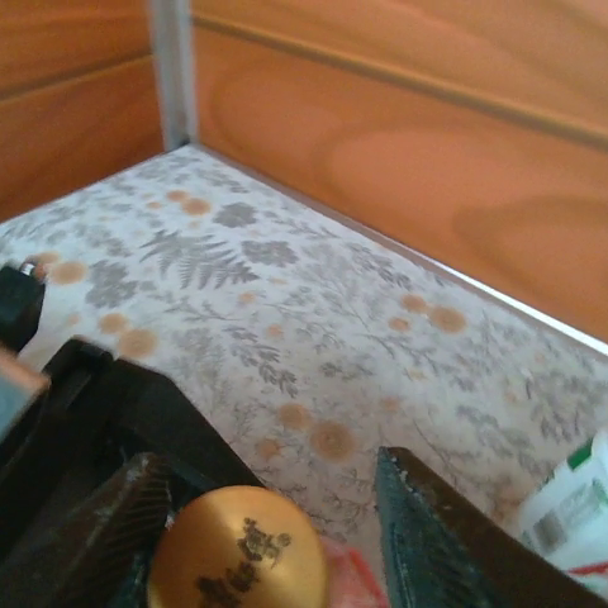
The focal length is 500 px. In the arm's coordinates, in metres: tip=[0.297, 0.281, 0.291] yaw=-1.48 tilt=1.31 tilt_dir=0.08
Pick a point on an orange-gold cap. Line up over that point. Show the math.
Orange-gold cap: pixel (236, 555)
Where the gripper would land: below the picture
Error right in the picture ~ -0.006 m
Error up in the picture ~ -0.020 m (as if seen from straight overhead; perspective puts the point's pixel above the landing spot)
Picture right, in the arm's axes = (cos(yaw), sin(yaw)) = (cos(-1.48), sin(-1.48)) = (0.091, -0.996)
Picture up, in the arm's axes = (-sin(yaw), cos(yaw)) = (0.996, 0.091)
Move = error right * picture right + error up * picture up = -0.006 * (0.091, -0.996) + (-0.020) * (0.996, 0.091) = (-0.020, 0.004) m
Target = tip + move = (0.297, 0.281) + (-0.020, 0.004) = (0.277, 0.285) m
Length of the move = sqrt((-0.020)**2 + 0.004**2) = 0.02040 m
Already lined up (within 0.02 m)? 0.02040 >= 0.02, so no
